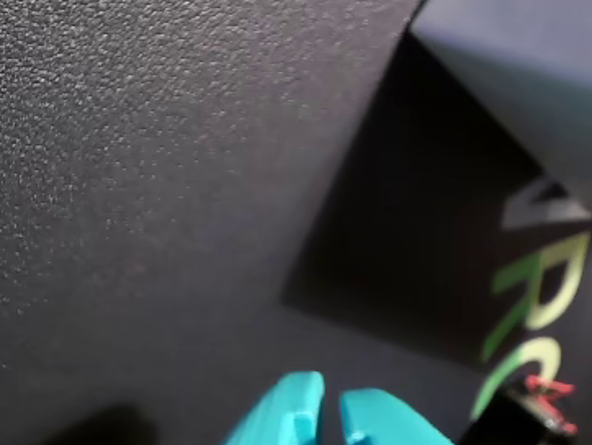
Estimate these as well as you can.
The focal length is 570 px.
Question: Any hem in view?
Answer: No.

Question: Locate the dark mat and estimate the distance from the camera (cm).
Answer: (x=77, y=82), 9.4cm

